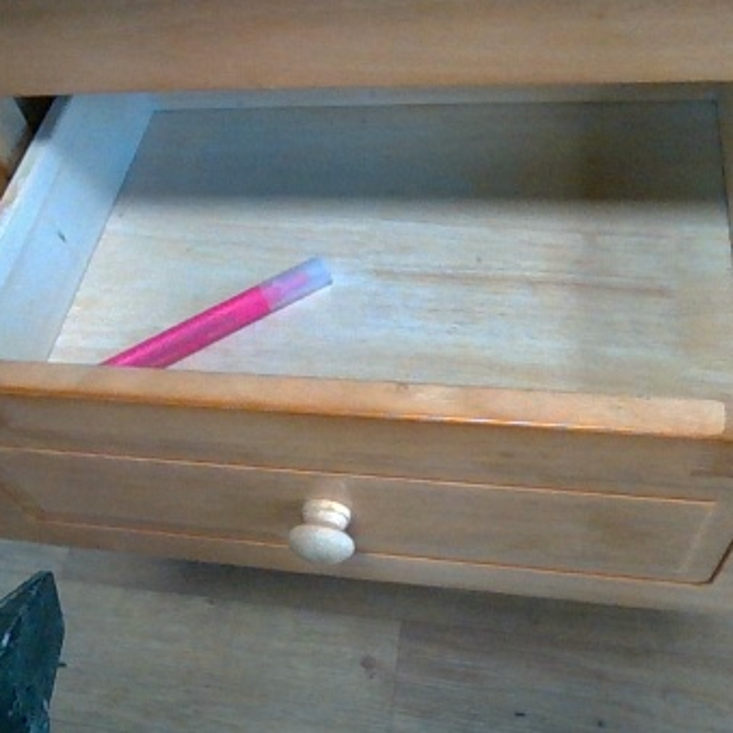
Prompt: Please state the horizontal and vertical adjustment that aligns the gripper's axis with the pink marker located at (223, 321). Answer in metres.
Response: To line the gripper up with the pink marker located at (223, 321) in its own frame, it should move 0.059 metres to the left and 0.109 metres down.

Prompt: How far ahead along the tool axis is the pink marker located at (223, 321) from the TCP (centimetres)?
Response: I'd say 31.2 centimetres.

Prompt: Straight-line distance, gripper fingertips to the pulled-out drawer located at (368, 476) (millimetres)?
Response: Around 197 millimetres, I'd say.

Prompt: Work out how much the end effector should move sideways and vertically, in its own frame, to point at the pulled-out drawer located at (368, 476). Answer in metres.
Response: You'd move 0.006 metres to the right and 0.101 metres down.

